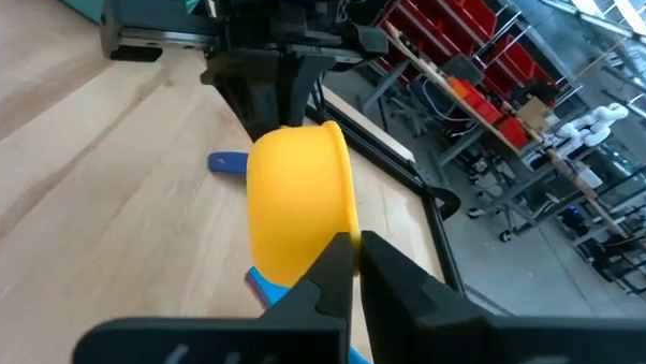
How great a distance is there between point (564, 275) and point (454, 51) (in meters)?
2.98

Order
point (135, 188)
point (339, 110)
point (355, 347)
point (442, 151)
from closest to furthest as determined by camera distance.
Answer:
point (135, 188), point (355, 347), point (339, 110), point (442, 151)

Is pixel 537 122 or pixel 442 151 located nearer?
pixel 537 122

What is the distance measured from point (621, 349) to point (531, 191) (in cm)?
391.0

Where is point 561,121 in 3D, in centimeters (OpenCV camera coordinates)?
(213.4, -53.7, 313.3)

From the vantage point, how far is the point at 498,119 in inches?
124.36

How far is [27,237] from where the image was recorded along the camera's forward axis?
21.0cm

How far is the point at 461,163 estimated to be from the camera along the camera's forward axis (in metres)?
3.99

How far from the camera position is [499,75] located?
3750 mm

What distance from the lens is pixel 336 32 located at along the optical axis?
24.6 cm

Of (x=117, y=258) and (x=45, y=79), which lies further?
(x=45, y=79)

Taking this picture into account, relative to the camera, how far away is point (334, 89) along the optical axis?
3.13 m

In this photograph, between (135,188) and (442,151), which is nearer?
(135,188)

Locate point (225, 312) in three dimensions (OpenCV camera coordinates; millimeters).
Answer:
(-75, 101, 263)

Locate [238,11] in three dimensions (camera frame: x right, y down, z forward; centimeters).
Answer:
(-4.8, -9.8, 19.9)

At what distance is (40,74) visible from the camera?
293 millimetres

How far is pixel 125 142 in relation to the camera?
0.999 feet

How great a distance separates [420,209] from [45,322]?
565 mm

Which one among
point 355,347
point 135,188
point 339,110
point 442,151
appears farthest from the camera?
point 442,151

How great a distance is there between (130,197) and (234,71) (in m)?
0.14

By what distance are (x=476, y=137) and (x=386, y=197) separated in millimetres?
3200

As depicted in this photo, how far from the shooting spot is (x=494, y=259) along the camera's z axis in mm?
2988

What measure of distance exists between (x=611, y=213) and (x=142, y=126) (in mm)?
5170
